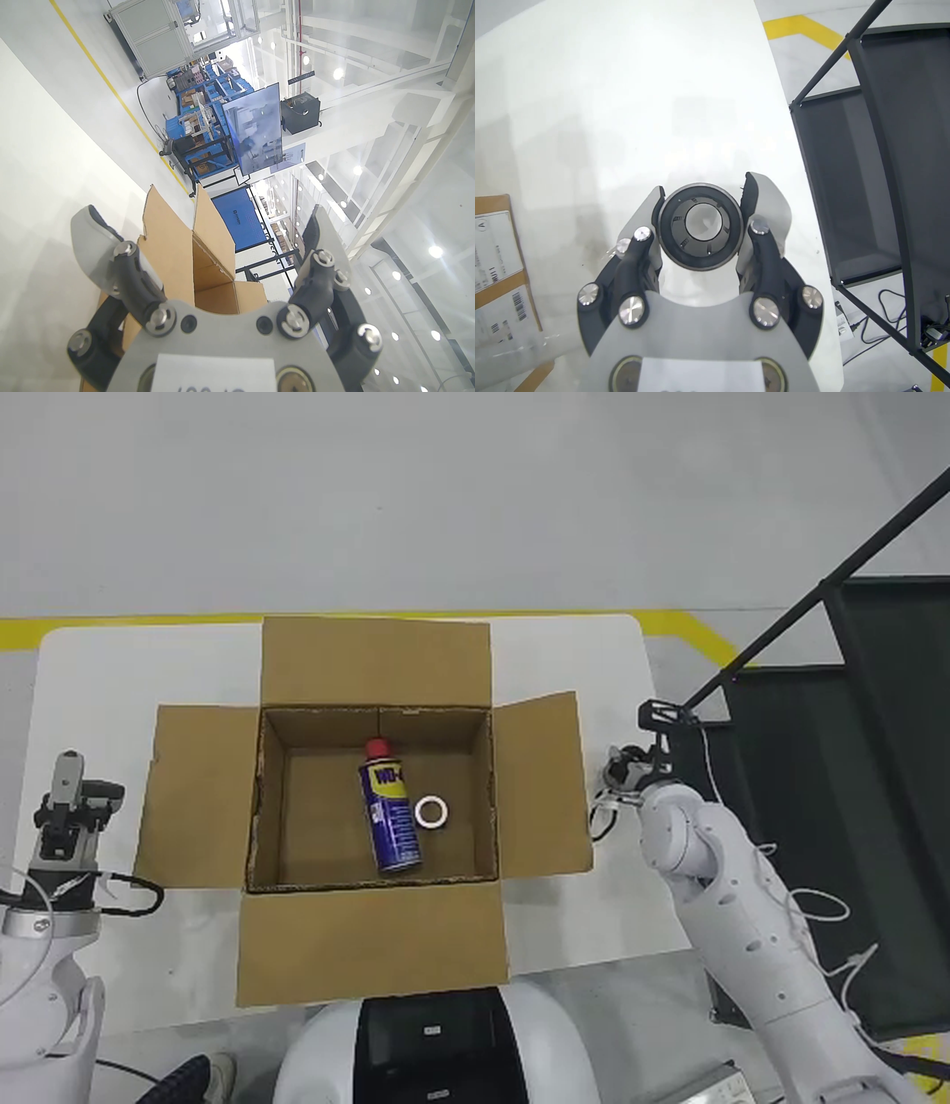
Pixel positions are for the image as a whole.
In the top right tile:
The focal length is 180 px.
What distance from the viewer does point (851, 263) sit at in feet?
2.415

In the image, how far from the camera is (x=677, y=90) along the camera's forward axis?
18.8cm

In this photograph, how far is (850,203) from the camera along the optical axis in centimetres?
74.8

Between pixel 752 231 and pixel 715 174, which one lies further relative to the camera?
pixel 715 174

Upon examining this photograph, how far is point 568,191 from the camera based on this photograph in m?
0.197

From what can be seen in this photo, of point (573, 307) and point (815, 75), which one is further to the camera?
point (815, 75)

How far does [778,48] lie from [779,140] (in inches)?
38.74

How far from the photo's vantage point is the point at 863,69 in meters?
0.388

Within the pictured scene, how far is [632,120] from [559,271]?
0.197 meters

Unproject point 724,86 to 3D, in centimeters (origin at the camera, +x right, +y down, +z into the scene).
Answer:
(1.8, -10.9, 18.5)

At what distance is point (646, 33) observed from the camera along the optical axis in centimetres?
18.8

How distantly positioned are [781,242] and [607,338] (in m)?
0.081

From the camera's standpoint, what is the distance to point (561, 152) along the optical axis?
197mm

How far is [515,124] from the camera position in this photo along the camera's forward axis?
19.9 cm

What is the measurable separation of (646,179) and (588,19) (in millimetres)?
207

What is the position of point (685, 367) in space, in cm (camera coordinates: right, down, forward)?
(-0.6, 4.9, 4.5)

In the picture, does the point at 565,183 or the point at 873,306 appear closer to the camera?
the point at 565,183
